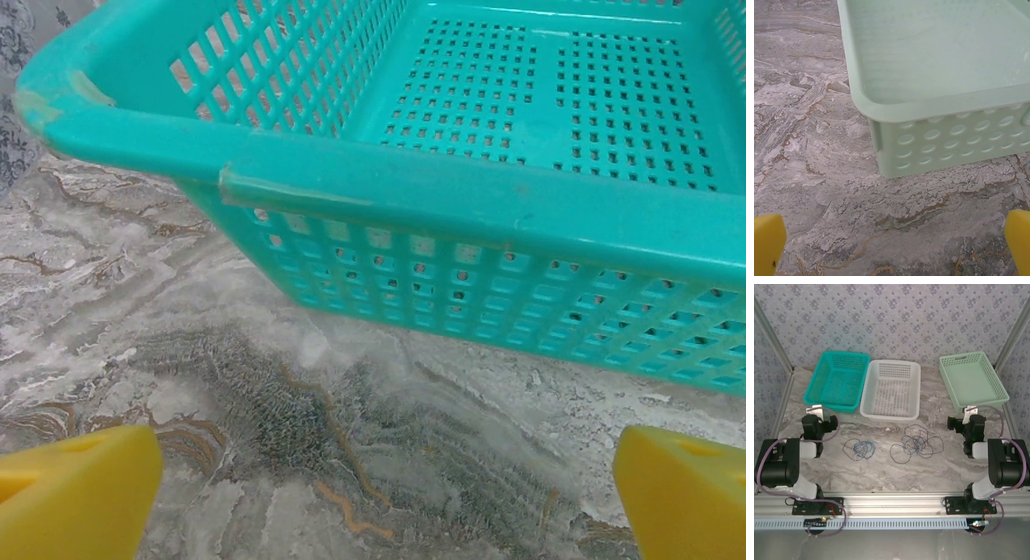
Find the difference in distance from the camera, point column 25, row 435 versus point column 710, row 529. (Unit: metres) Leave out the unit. 0.089
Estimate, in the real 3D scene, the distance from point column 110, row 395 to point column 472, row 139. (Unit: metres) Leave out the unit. 0.207
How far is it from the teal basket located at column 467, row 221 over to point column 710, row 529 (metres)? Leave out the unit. 0.059
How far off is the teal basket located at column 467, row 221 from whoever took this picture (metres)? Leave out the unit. 0.076
